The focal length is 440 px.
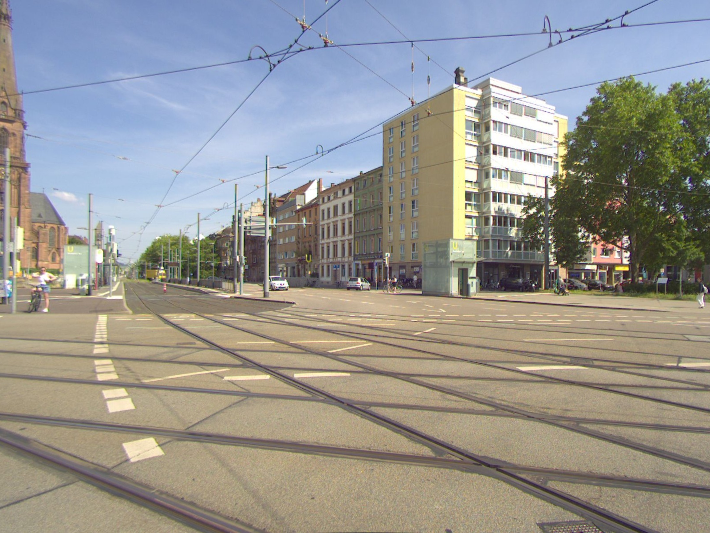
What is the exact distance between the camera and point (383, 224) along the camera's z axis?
63.0m

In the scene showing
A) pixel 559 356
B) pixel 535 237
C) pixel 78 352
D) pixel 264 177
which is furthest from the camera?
pixel 535 237

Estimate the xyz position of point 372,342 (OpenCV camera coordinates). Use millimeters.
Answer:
(417, 1700, 10125)

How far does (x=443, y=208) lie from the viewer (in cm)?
5114

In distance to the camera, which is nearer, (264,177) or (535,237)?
(264,177)

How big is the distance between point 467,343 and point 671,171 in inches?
1423

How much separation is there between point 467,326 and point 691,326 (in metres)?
6.81

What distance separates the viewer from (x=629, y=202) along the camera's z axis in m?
38.9

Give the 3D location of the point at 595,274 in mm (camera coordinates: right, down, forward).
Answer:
(35291, 1159, 62776)

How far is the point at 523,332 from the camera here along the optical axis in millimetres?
11723

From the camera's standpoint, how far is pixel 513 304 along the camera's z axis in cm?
2185

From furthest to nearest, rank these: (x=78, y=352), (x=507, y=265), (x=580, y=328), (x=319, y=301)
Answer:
1. (x=507, y=265)
2. (x=319, y=301)
3. (x=580, y=328)
4. (x=78, y=352)

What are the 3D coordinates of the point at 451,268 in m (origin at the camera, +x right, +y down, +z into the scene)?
(7.46, 0.19, 33.49)

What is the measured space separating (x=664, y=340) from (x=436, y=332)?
5429mm

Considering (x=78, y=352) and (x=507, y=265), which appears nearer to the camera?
(x=78, y=352)

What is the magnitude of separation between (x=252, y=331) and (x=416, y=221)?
4541cm

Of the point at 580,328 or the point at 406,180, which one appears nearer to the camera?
the point at 580,328

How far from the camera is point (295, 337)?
10862 millimetres

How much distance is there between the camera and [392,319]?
15.5 m

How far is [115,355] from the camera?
28.6ft

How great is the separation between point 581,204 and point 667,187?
455 inches

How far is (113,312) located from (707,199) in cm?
4671

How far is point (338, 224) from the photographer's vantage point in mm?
76501
